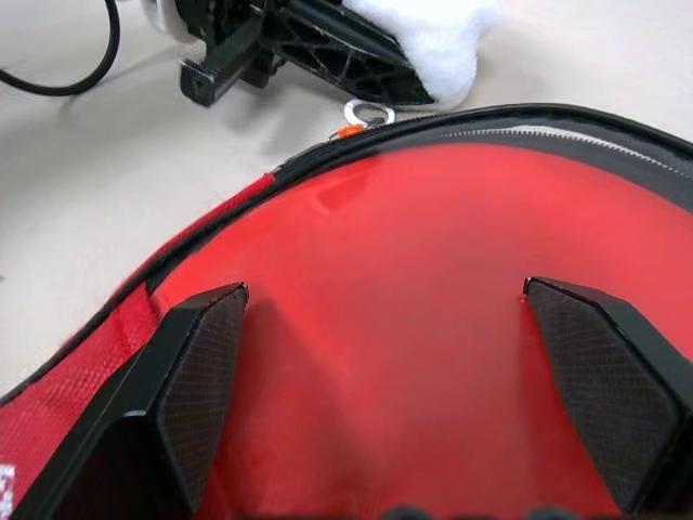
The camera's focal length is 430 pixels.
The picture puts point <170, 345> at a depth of 6.9 centimetres.
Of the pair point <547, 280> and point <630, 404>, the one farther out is point <547, 280>.
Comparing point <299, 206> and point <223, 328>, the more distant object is point <299, 206>.
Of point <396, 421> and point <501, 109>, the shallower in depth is point <396, 421>.
